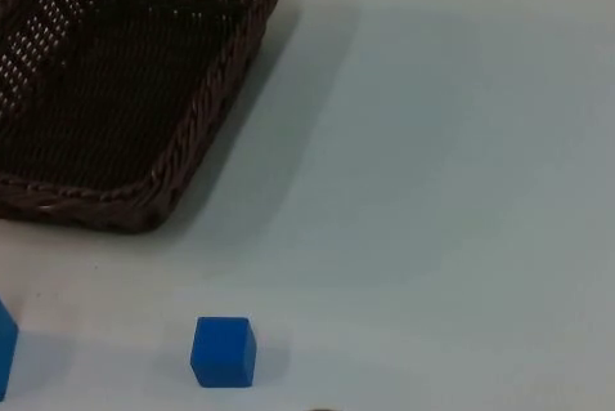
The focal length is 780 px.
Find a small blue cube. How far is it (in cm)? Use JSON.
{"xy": [223, 352], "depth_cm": 43.1}
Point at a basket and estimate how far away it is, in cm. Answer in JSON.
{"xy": [214, 101], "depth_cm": 51.1}
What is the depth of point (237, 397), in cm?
44.9
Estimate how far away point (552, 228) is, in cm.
51.9
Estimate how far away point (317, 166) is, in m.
0.562
